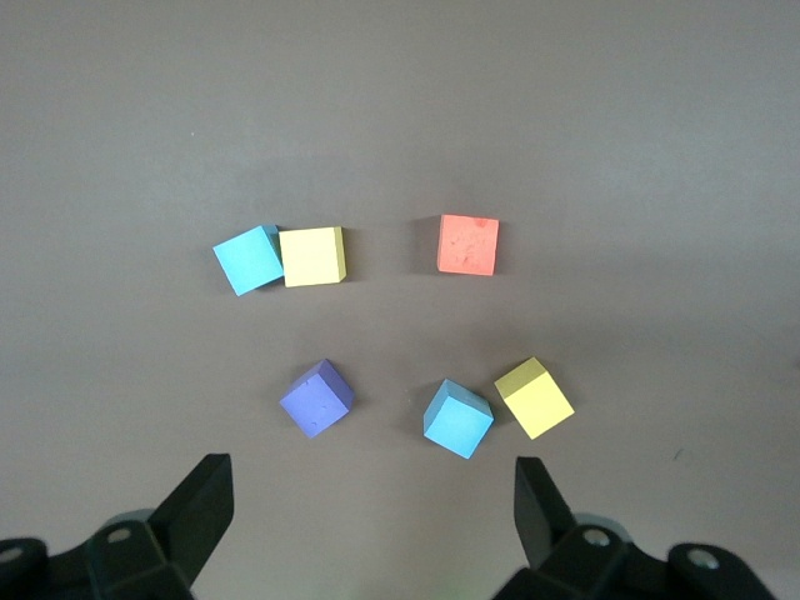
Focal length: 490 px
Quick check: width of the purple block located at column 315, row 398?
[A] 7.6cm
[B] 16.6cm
A
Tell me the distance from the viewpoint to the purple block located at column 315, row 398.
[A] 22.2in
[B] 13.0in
A
